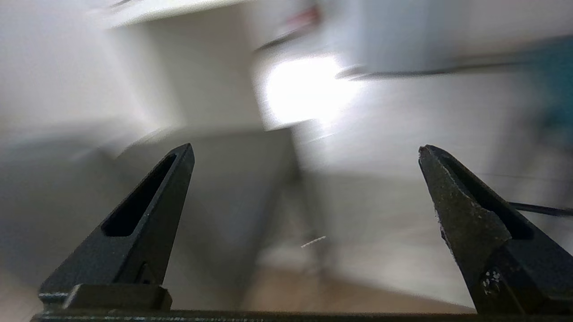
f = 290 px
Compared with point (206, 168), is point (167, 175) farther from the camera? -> no
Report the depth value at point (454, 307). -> 792mm
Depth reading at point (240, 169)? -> 542mm
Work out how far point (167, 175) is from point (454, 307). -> 947mm
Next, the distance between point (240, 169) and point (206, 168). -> 67mm
